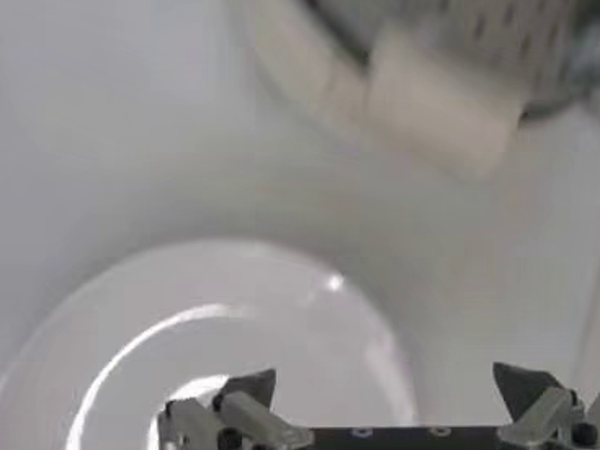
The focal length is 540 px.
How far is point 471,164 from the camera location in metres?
0.277

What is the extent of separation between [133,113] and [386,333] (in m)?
0.255

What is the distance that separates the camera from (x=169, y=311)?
1.336 ft

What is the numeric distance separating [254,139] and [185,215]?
80 millimetres

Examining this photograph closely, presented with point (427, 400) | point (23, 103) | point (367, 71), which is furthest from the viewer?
point (427, 400)

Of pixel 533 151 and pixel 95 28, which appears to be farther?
pixel 533 151

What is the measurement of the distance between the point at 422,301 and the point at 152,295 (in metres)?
0.224

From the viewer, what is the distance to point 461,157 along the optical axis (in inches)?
10.81

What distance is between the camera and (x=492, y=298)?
0.484m

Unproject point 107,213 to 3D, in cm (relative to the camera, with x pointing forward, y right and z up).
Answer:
(40.9, -13.8, 0.8)

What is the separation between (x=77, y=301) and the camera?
1.238 feet

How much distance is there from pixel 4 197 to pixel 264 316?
19.8 centimetres

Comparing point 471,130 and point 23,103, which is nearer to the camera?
point 471,130

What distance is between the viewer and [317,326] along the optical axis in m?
0.431

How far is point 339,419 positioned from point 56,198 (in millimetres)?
272

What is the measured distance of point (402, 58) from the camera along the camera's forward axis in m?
0.259

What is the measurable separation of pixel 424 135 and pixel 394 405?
25.6cm

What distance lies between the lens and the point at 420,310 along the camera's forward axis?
18.34 inches

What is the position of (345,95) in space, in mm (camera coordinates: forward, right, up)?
(316, 27, 75)

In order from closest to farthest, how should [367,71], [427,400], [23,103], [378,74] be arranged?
1. [378,74]
2. [367,71]
3. [23,103]
4. [427,400]

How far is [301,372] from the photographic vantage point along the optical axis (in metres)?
0.433

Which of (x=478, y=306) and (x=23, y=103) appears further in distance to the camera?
(x=478, y=306)

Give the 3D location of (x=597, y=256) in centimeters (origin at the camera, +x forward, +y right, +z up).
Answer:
(51.5, 30.3, -3.1)
